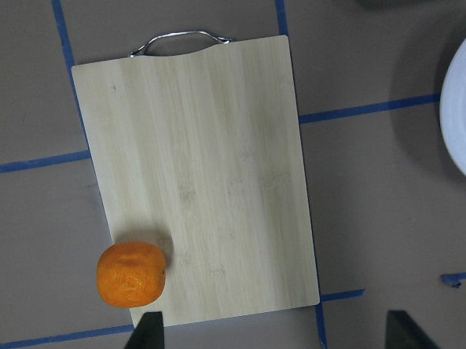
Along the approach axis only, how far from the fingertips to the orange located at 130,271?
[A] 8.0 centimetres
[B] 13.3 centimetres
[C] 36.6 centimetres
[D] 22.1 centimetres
[D] 22.1 centimetres

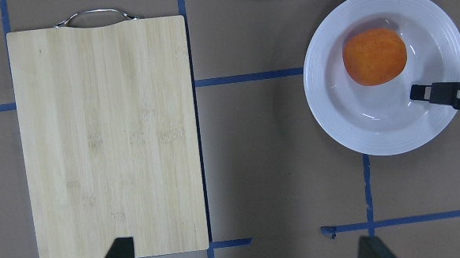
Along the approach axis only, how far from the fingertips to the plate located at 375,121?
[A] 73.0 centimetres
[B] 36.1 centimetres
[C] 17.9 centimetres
[B] 36.1 centimetres

